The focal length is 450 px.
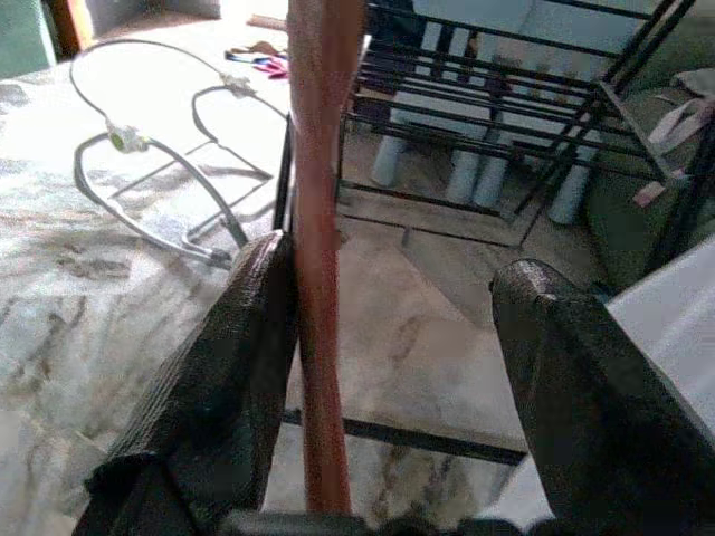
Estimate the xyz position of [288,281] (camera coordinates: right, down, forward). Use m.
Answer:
(-0.013, 0.003, 0.085)

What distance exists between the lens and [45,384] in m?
0.850

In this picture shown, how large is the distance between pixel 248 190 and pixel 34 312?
0.620 metres

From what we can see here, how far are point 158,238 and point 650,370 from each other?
47.66 inches

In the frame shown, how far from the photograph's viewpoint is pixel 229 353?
0.061 meters

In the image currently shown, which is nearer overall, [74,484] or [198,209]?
[74,484]

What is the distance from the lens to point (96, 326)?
95.0cm

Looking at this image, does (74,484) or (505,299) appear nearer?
(505,299)

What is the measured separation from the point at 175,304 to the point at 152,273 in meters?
0.118

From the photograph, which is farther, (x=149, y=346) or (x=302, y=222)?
(x=149, y=346)

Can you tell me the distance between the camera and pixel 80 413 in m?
0.820

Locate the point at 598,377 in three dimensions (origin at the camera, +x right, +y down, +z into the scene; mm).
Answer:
(32, 15, 61)

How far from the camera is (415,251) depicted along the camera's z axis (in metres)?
1.252

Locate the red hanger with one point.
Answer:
[323, 225]

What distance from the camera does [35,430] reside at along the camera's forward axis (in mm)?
790

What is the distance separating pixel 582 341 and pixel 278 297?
4.8 cm

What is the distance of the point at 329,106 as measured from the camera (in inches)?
3.16

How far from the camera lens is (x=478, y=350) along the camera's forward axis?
3.427 feet
